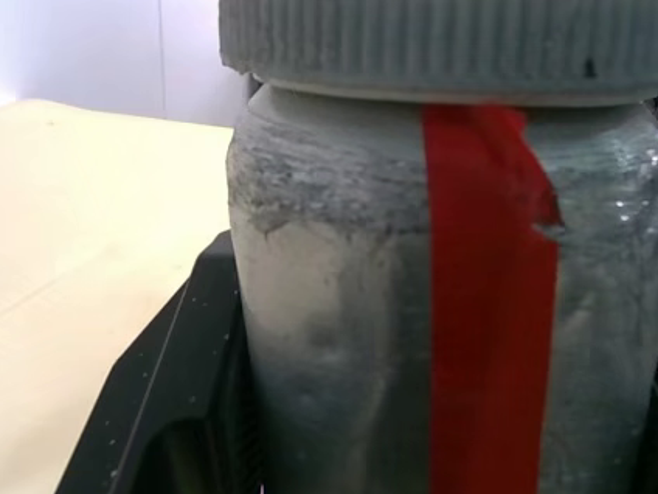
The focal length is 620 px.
Operator: Guess how far the jar at (335, 339) is from the lens. (Unit: m)
Robot: 0.060
Operator: How much distance separates the camera from the spot at pixel (343, 61), in m?
Robot: 0.055
Operator: Which is further off, the spot at pixel (303, 95) or the spot at pixel (55, 313)?
Robot: spot at pixel (55, 313)
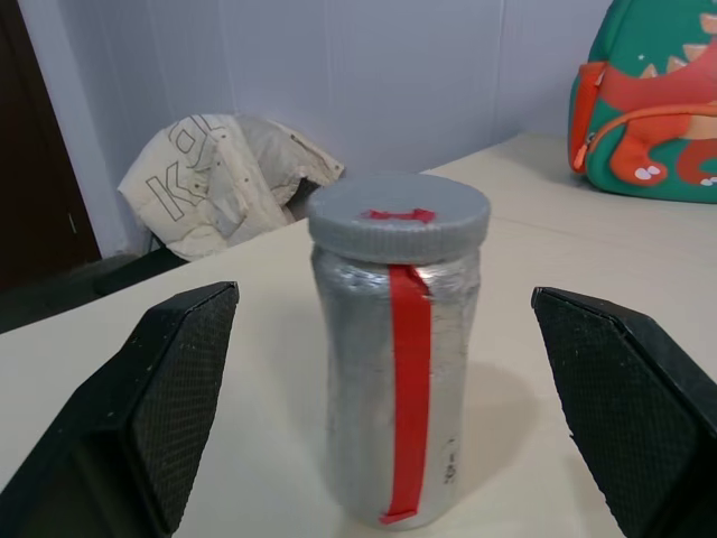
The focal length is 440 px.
Operator: Guess how far the spot at pixel (155, 487) is from the lens. (Unit: m)
Robot: 0.062
Operator: How much distance separates the camera from the jar at (398, 382), in m?
Robot: 0.123
Operator: Which is further off, the spot at pixel (167, 315) or the spot at pixel (596, 183)?
Robot: spot at pixel (596, 183)
